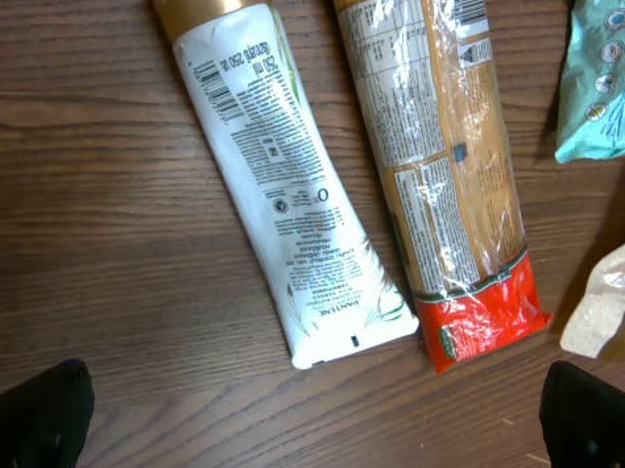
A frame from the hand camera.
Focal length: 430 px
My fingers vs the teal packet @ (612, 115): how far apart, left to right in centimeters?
19.0 cm to the right

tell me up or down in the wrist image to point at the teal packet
Up

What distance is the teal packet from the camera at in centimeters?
26.6 cm

